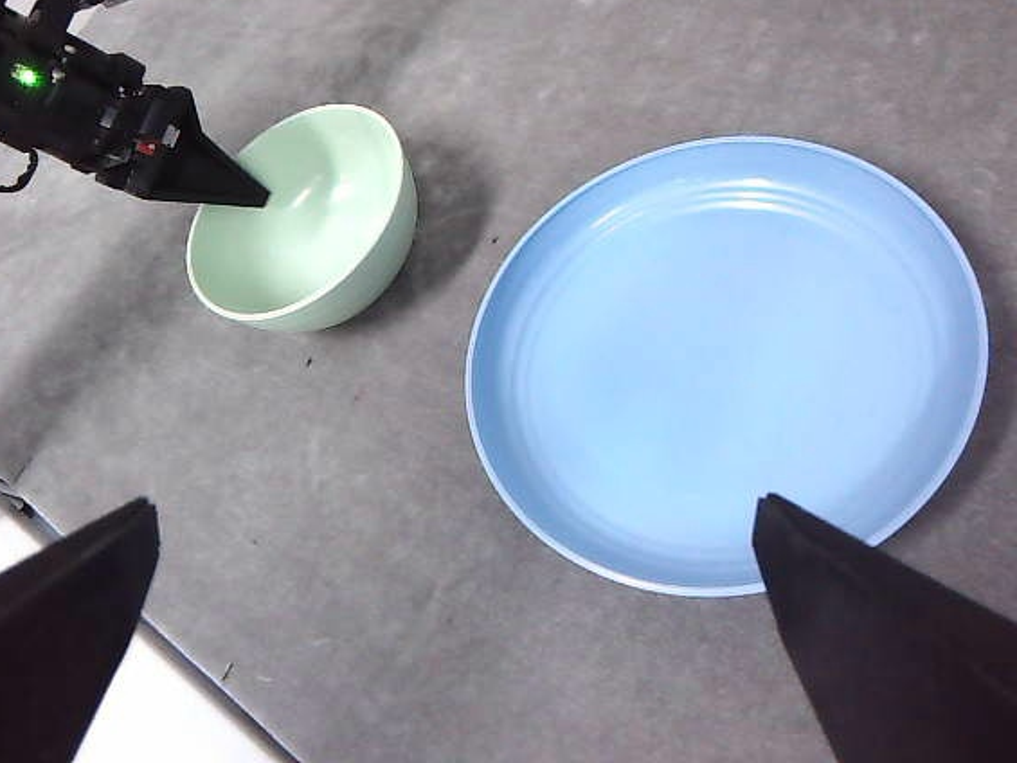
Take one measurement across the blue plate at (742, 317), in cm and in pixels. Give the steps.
Real size ~ 19.3 cm
Opposite edges: (482, 463), (967, 264)
Size in pixels = sqrt((967 - 482)**2 + (463 - 264)**2) = 524 px
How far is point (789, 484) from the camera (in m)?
0.302
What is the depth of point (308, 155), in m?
0.472
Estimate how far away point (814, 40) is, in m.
0.392
